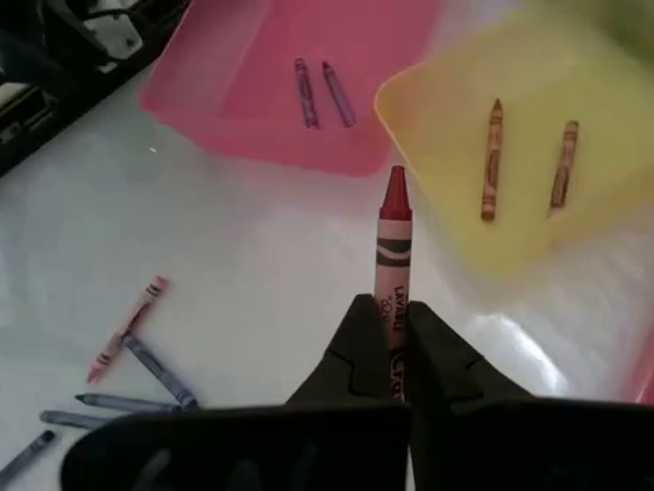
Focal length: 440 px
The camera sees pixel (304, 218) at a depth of 34.5 cm.
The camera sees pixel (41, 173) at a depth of 47.2 cm.
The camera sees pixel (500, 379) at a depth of 6.6 cm.
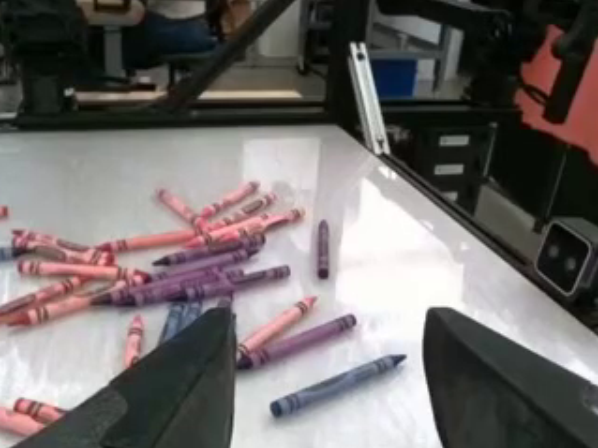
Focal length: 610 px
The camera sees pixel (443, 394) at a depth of 9.5 cm.
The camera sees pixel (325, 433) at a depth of 32.0 cm.
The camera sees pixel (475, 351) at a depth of 8.6 cm.
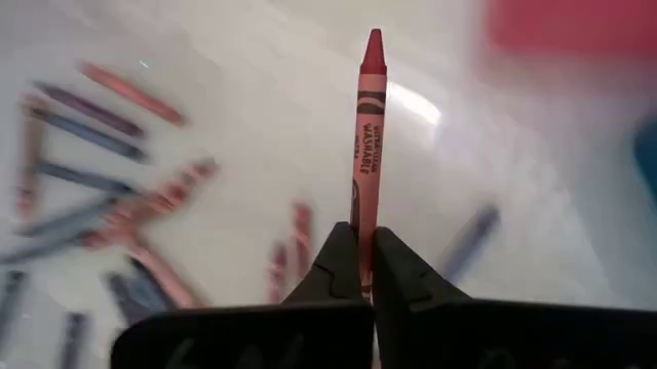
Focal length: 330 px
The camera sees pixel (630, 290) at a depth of 16.7 cm.
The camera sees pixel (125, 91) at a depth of 27.0 cm.
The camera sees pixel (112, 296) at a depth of 26.0 cm.
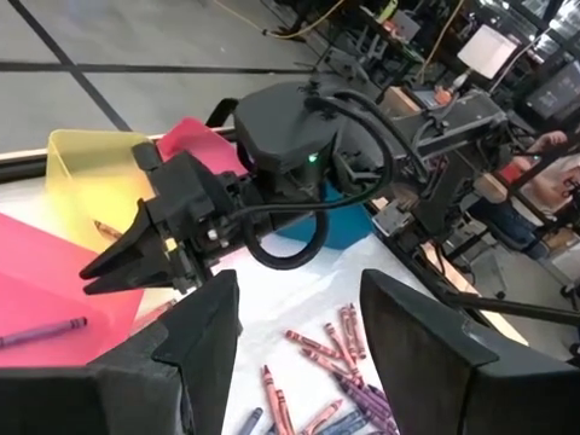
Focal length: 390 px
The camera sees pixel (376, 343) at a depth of 9.4 cm.
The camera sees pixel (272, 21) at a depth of 517.4 cm.
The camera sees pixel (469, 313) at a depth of 86.3 cm.
